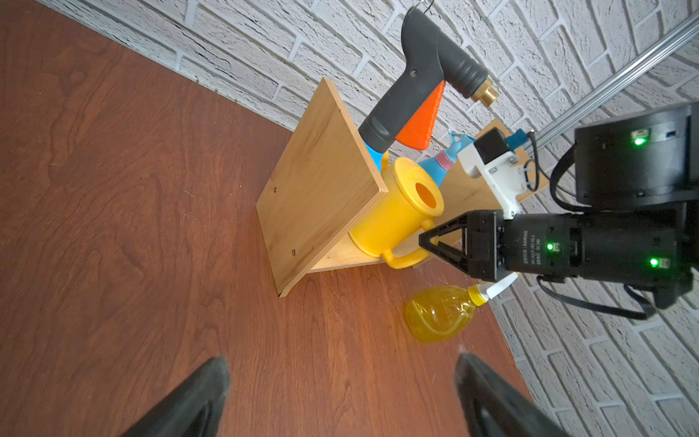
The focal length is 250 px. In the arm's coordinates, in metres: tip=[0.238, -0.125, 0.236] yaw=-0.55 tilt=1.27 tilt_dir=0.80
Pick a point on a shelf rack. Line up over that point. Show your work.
Shelf rack: pixel (321, 181)
Going straight down, the gripper lands at: (207, 421)
Offset right in the image ≈ 0.017 m
Offset up in the image ≈ 0.185 m
Image right, in the arm's axes = (cos(yaw), sin(yaw)) = (cos(-0.55), sin(-0.55)) = (0.853, -0.523)
Image up, in the arm's axes = (-sin(yaw), cos(yaw)) = (0.523, 0.853)
Move = offset right * image right + offset up * image up = 0.017 * (0.853, -0.523) + 0.185 * (0.523, 0.853) = (0.111, 0.149) m
New position = tip + move = (0.238, -0.125) + (0.111, 0.149) = (0.349, 0.024) m
Distance to move = sqrt(0.111^2 + 0.149^2) = 0.186 m
Lined up to begin with (within 0.02 m)? 0.186 >= 0.02, so no
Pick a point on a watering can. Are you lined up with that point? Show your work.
Watering can: pixel (390, 223)
Going straight down, the gripper lands at: (207, 421)
Offset right in the image ≈ 0.138 m
Offset up in the image ≈ 0.204 m
Image right, in the arm's axes = (cos(yaw), sin(yaw)) = (cos(-0.55), sin(-0.55)) = (0.853, -0.523)
Image up, in the arm's axes = (-sin(yaw), cos(yaw)) = (0.523, 0.853)
Move = offset right * image right + offset up * image up = 0.138 * (0.853, -0.523) + 0.204 * (0.523, 0.853) = (0.224, 0.102) m
New position = tip + move = (0.238, -0.125) + (0.224, 0.102) = (0.462, -0.023) m
Distance to move = sqrt(0.224^2 + 0.102^2) = 0.246 m
Lined up (within 0.02 m)? 0.246 >= 0.02, so no
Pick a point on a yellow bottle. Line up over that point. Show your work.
Yellow bottle: pixel (439, 314)
Going straight down, the gripper lands at: (207, 421)
Offset right in the image ≈ 0.315 m
Offset up in the image ≈ 0.151 m
Image right, in the arm's axes = (cos(yaw), sin(yaw)) = (cos(-0.55), sin(-0.55)) = (0.853, -0.523)
Image up, in the arm's axes = (-sin(yaw), cos(yaw)) = (0.523, 0.853)
Move = offset right * image right + offset up * image up = 0.315 * (0.853, -0.523) + 0.151 * (0.523, 0.853) = (0.348, -0.036) m
New position = tip + move = (0.238, -0.125) + (0.348, -0.036) = (0.586, -0.161) m
Distance to move = sqrt(0.348^2 + (-0.036)^2) = 0.350 m
Lined up to begin with (within 0.02 m)? 0.350 >= 0.02, so no
